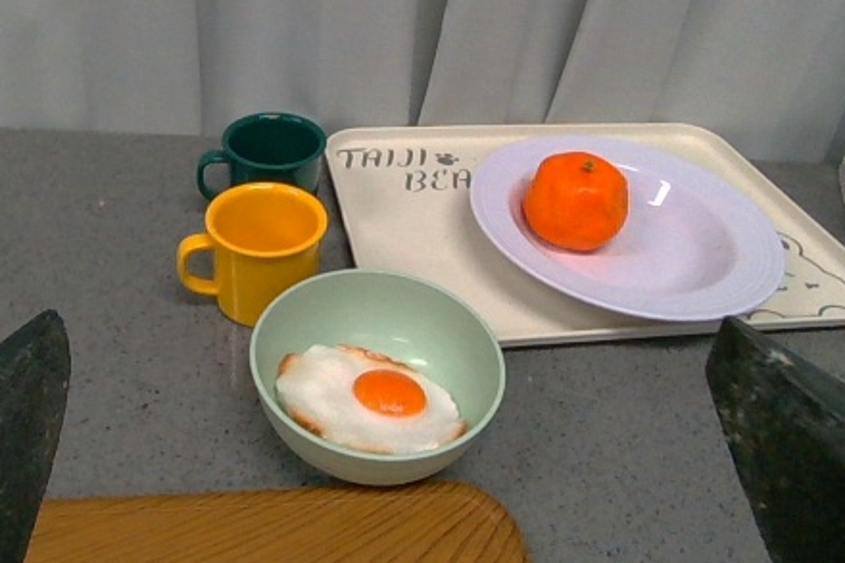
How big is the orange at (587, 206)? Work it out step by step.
True size ~ 7.1 cm
Opposite edges: (532, 178), (623, 224)
Size in the image = sqrt((623 - 532)**2 + (224 - 178)**2) = 102 px
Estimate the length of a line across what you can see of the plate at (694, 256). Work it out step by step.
True size ~ 22.6 cm
Opposite edges: (473, 176), (781, 279)
Size in the image = sqrt((781 - 473)**2 + (279 - 176)**2) = 325 px
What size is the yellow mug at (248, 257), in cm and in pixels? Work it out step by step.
True size ~ 8.8 cm
Opposite edges: (218, 298), (299, 189)
Size in the image = sqrt((299 - 218)**2 + (298 - 189)**2) = 136 px
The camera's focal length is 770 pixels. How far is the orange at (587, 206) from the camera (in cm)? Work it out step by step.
Distance = focal length * true size / size in the image = 770 * 7.1 / 102 = 53.6 cm
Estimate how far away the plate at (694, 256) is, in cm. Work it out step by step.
Distance = focal length * true size / size in the image = 770 * 22.6 / 325 = 53.5 cm
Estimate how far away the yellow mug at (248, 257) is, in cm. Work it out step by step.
Distance = focal length * true size / size in the image = 770 * 8.8 / 136 = 49.8 cm
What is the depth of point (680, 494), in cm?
40.5
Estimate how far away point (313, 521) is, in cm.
36.5
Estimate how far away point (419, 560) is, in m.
0.35
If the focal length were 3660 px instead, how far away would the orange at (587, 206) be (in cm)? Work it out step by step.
Distance = focal length * true size / size in the image = 3660 * 7.1 / 102 = 254.8 cm
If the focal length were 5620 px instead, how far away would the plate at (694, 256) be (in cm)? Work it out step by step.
Distance = focal length * true size / size in the image = 5620 * 22.6 / 325 = 390.8 cm
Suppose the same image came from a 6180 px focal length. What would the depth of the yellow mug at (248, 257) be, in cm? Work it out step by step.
Distance = focal length * true size / size in the image = 6180 * 8.8 / 136 = 399.9 cm
